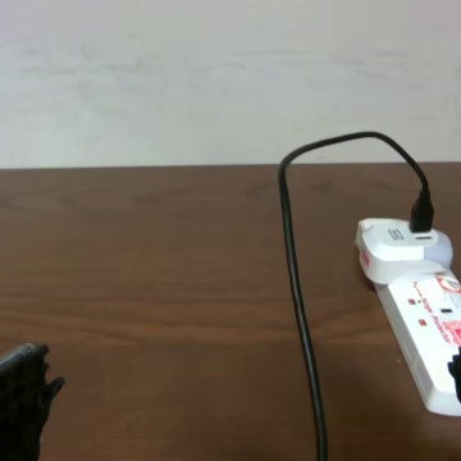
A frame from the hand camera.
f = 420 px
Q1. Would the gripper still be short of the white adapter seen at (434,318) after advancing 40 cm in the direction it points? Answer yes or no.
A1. no

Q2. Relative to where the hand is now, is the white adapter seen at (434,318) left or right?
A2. right

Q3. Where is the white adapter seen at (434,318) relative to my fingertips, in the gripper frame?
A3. right 13.9 cm, down 11.4 cm, forward 17.7 cm

